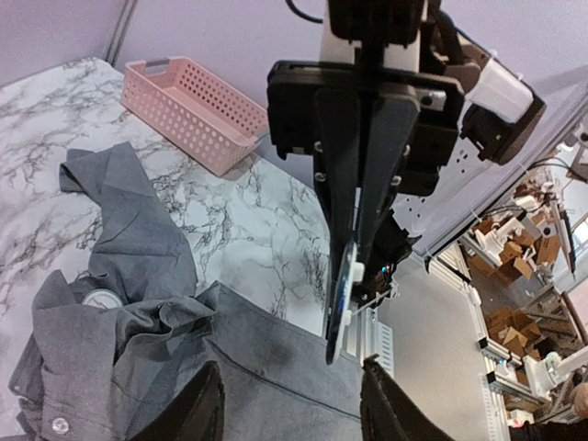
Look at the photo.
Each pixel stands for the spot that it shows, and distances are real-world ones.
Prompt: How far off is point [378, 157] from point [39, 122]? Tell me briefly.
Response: Just about 21.1 in.

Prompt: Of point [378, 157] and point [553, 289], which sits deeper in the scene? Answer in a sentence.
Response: My answer is point [553, 289].

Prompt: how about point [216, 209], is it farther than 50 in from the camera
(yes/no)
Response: No

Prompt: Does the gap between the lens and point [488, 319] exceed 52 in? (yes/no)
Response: Yes

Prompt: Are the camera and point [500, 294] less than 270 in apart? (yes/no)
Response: Yes

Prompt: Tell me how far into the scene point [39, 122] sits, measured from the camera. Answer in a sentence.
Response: The camera is 15.1 in from point [39, 122].

